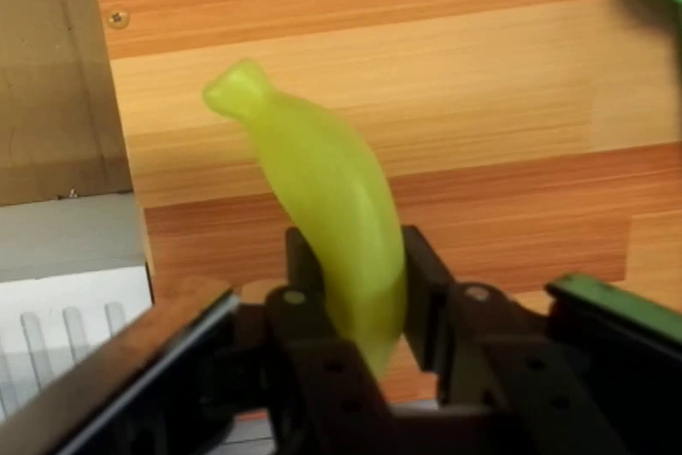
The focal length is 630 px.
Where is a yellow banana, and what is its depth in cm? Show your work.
Pixel: (320, 165)
Endpoints: (297, 225), (384, 174)
Size in pixels = sqrt((384 - 297)**2 + (225 - 174)**2) = 101 px
Physical size ~ 2.5 cm
Depth = focal length * physical size / size in pixels = 630 * 2.5 / 101 = 15.6 cm
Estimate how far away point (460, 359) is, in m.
0.119
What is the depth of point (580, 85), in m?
0.237
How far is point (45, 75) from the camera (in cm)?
33.3
